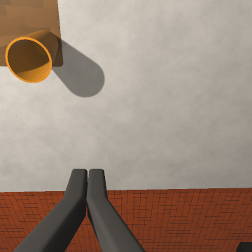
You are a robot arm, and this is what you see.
measured depth of pixel (176, 48) (centimeters)	40.8
the cup near (32, 56) → pixel (57, 13) length (centimeters)	8.2
the cup near (32, 56) depth (from camera) (centimeters)	36.3
pixel (141, 205) / pixel (11, 204) distance (centimeters)	101.6
far object pixel (11, 204) vs pixel (57, 13)	pixel (11, 204)
